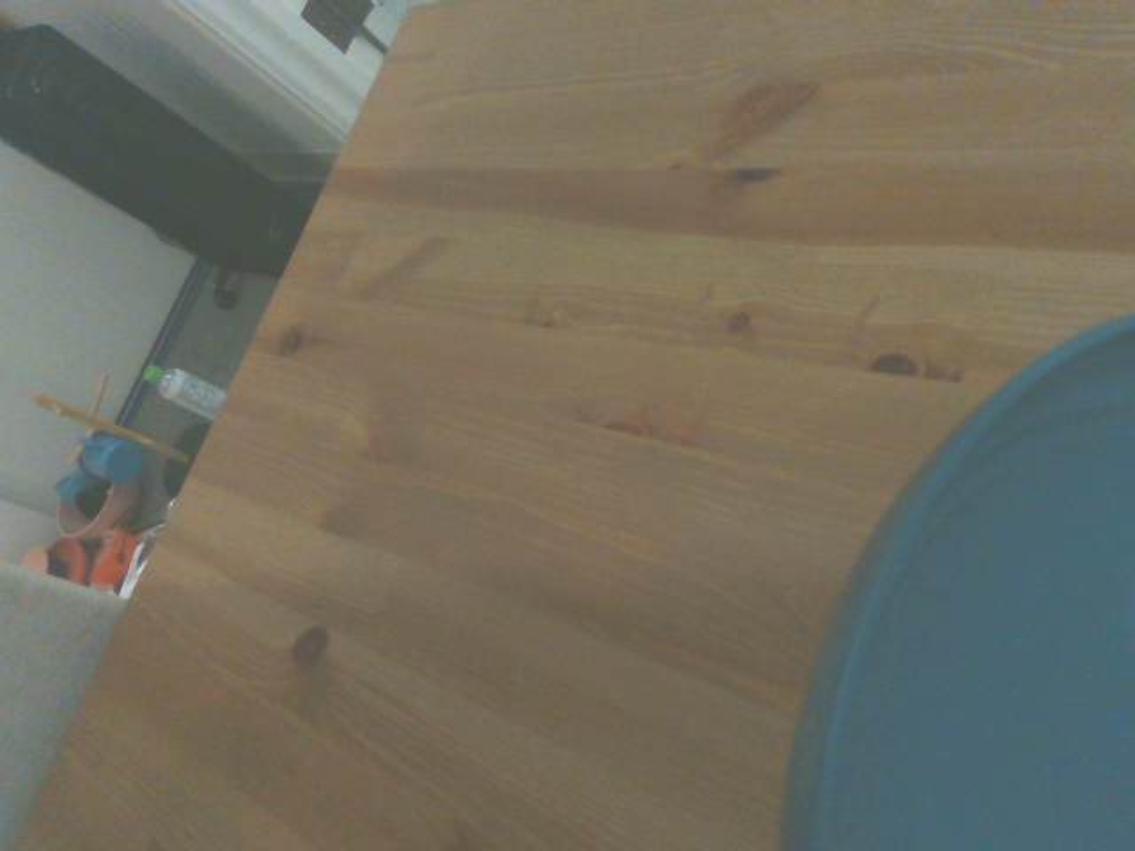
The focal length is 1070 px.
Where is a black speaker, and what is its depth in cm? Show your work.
Position in the image: (73, 114)
Endpoints: (108, 200), (170, 110)
Size in the image = √((170 − 108)² + (200 − 110)²) = 109 px
Physical size ≈ 21.8 cm
Depth = focal length × physical size / size in the image = 1070 × 21.8 / 109 = 214.0 cm
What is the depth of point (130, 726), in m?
0.65
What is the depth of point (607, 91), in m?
0.61
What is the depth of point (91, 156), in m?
2.04
